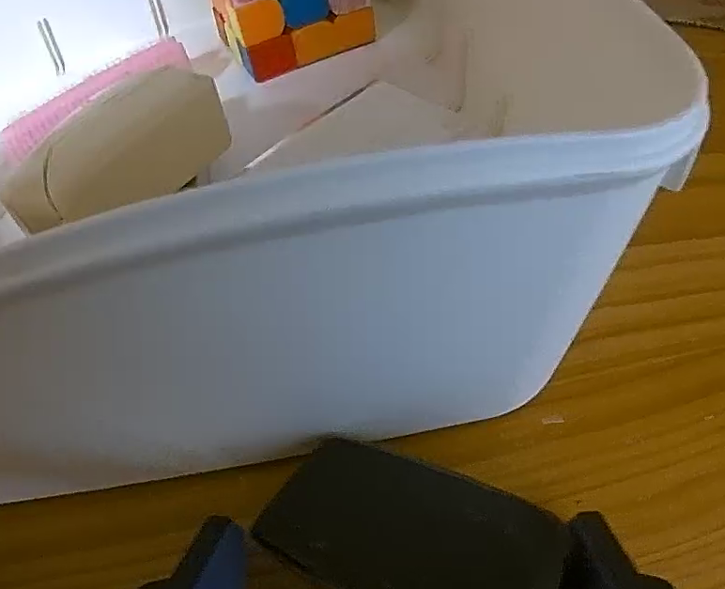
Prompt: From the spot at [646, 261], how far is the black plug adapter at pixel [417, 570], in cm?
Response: 11.4 centimetres

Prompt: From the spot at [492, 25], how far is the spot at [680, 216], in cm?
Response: 8.4 centimetres

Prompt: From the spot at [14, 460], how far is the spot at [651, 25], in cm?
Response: 14.2 centimetres

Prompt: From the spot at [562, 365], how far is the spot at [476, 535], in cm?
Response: 5.9 centimetres

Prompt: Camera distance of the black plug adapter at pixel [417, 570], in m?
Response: 0.092 metres

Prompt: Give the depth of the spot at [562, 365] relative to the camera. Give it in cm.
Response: 13.9 centimetres

